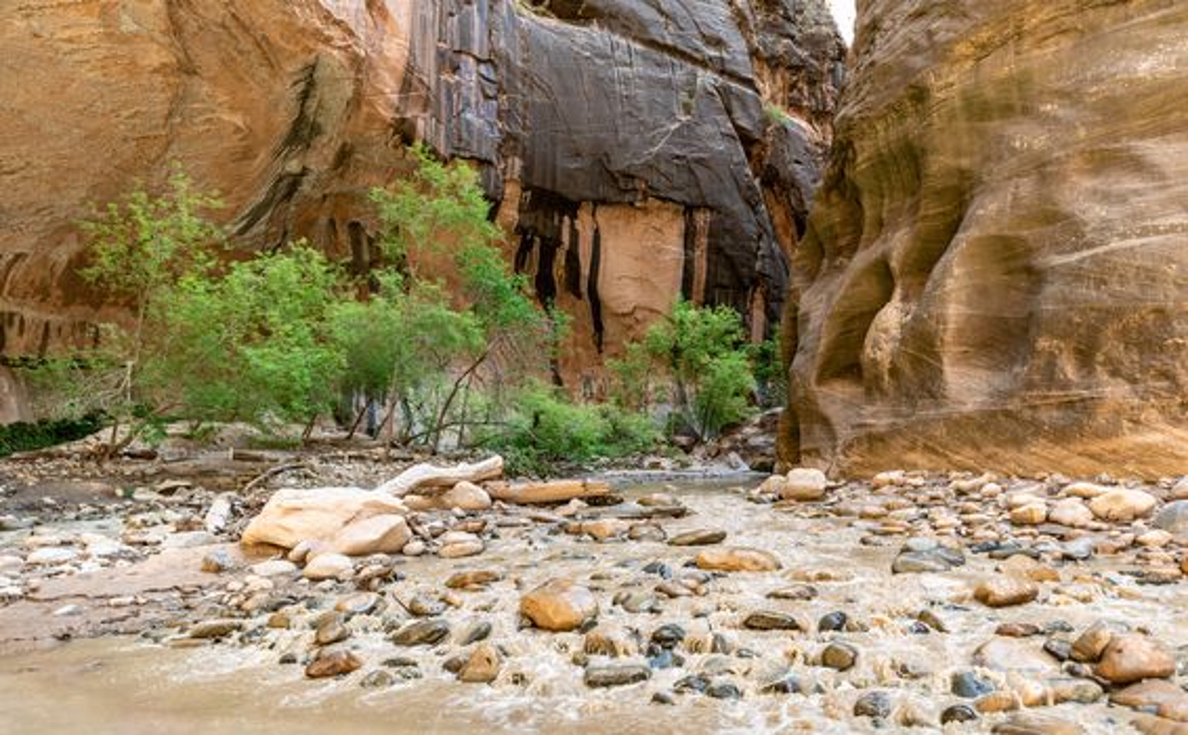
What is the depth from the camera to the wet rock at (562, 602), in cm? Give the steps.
Edge pixels: (518, 607), (598, 607)
Physical span parallel to the image plane: about 40.2 cm
Span in pixels = 598 - 518 = 80 px
Focal length: about 720 px
Depth = focal length * physical span / span in pixels = 720 * 40.2 / 80 = 361.8 cm
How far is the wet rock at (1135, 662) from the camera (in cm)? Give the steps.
Edge pixels: (1093, 667), (1172, 654)
Physical span parallel to the image plane: about 29.5 cm
Span in pixels = sqrt((1172 - 1093)^2 + (667 - 654)^2) = 80 px
Depth = focal length * physical span / span in pixels = 720 * 29.5 / 80 = 265.5 cm
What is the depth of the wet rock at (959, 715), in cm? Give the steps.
Edge pixels: (939, 719), (978, 715)
Physical span parallel to the image plane: about 13.7 cm
Span in pixels = sqrt((978 - 939)^2 + (719 - 715)^2) = 39 px
Depth = focal length * physical span / span in pixels = 720 * 13.7 / 39 = 252.9 cm
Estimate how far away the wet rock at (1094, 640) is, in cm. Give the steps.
Edge pixels: (1104, 623), (1078, 661)
Physical span parallel to the image plane: about 18.3 cm
Span in pixels = sqrt((1104 - 1078)^2 + (661 - 623)^2) = 46 px
Depth = focal length * physical span / span in pixels = 720 * 18.3 / 46 = 286.4 cm
